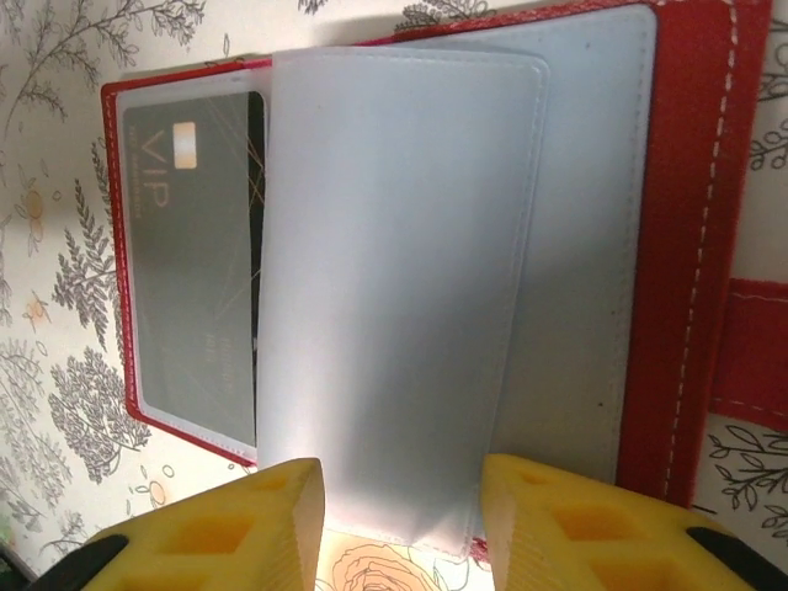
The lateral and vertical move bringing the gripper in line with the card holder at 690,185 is 2 inches to the right and 2 inches up.
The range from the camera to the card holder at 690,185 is 3 inches.
